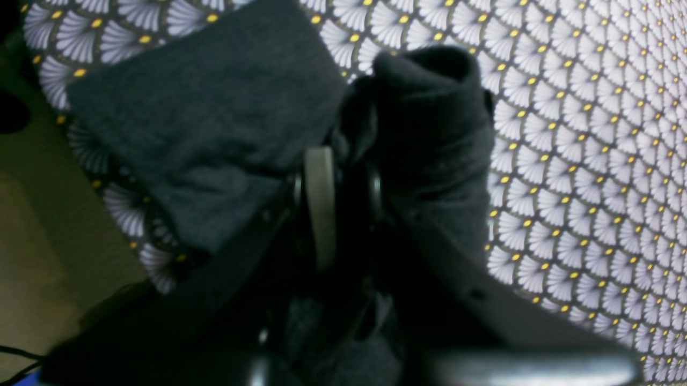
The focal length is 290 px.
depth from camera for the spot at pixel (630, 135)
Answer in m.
0.240 meters
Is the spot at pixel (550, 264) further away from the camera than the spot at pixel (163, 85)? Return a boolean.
true
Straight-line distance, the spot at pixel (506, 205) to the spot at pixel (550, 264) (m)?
0.059 meters
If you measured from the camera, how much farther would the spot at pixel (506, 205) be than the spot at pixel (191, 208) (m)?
0.066 meters
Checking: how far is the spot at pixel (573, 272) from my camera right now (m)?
0.229 meters
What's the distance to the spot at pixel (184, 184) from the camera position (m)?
0.150 meters
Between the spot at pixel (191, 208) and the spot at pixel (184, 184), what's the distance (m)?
0.013 meters
